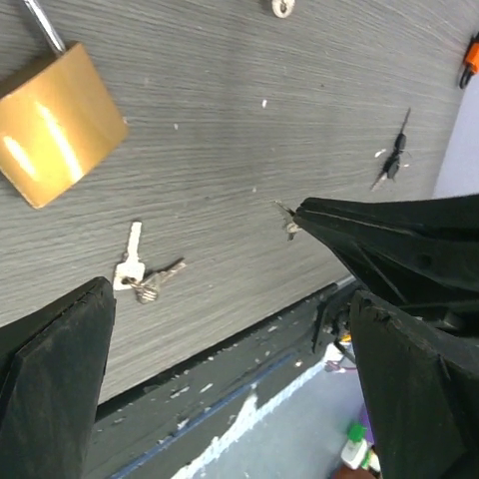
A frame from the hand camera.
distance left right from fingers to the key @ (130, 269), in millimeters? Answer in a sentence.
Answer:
I need to move sideways to line up with the key @ (130, 269), and the move is 62mm to the left.
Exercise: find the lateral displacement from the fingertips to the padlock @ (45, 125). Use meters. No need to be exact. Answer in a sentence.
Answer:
The lateral shift required before the jaws line up with the padlock @ (45, 125) is 0.07m to the left.
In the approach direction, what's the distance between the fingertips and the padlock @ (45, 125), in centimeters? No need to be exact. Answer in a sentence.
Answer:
Only counting the approach direction, the padlock @ (45, 125) is forward of the fingertip plane by 6cm.
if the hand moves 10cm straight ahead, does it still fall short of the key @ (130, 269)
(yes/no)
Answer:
no
